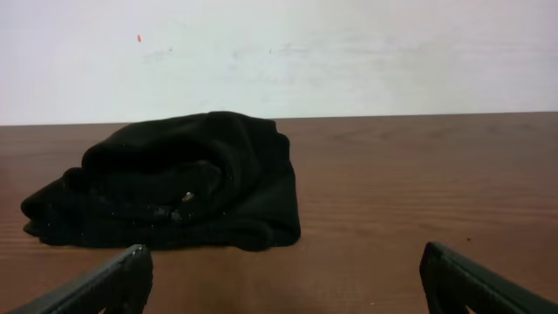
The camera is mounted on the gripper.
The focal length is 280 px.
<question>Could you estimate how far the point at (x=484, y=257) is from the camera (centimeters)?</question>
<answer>30.4 cm</answer>
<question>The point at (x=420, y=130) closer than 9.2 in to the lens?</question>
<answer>no</answer>
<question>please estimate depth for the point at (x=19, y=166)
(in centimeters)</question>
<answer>45.0 cm</answer>
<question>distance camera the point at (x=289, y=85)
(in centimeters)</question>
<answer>59.0 cm</answer>
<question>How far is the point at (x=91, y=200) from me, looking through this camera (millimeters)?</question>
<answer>299 mm</answer>
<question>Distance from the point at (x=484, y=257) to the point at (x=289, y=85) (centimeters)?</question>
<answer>43.6 cm</answer>
